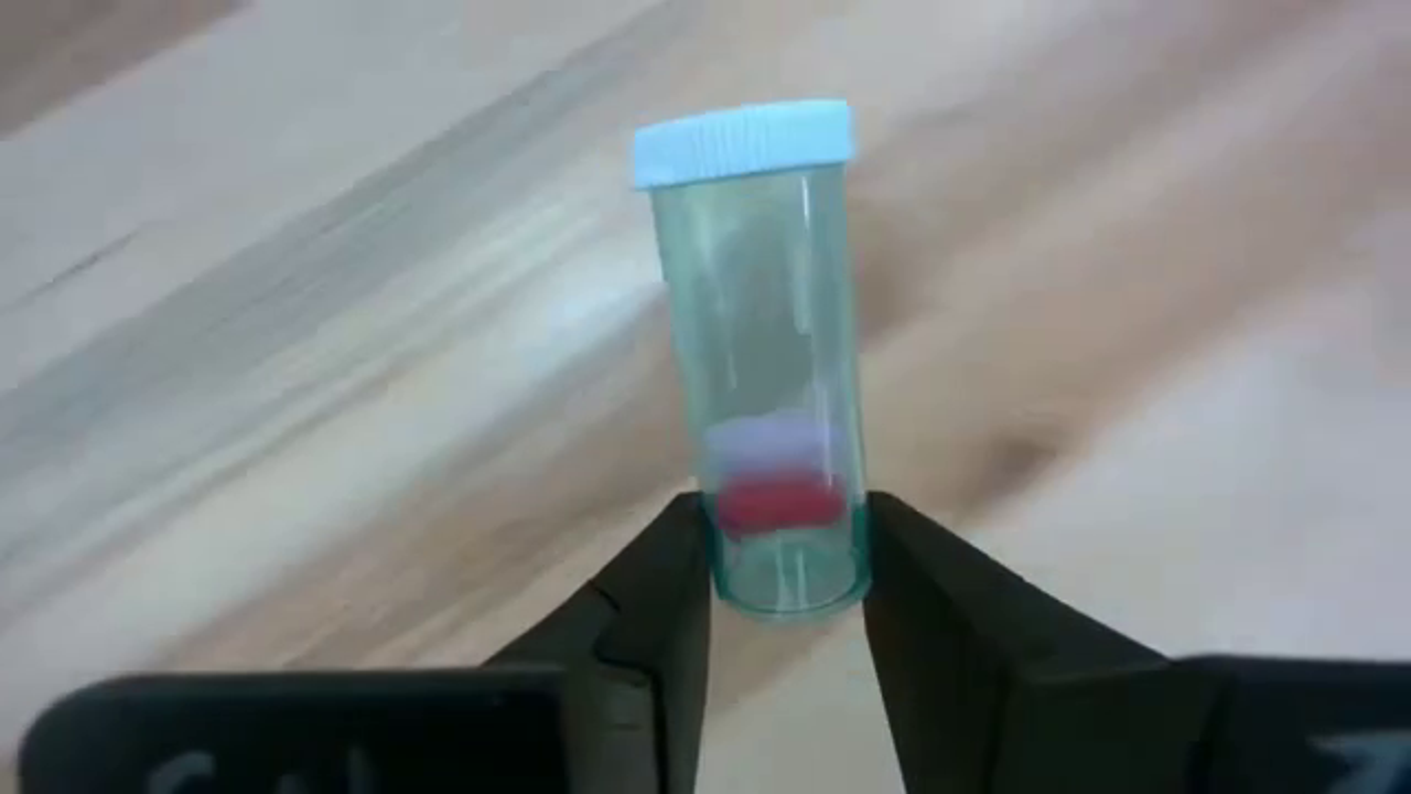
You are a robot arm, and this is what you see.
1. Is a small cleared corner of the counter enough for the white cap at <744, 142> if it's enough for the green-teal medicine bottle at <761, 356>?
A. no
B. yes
B
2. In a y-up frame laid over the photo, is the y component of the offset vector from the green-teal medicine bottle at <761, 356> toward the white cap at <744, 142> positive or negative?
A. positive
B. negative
A
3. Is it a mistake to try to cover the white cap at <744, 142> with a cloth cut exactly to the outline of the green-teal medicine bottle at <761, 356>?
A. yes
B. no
B
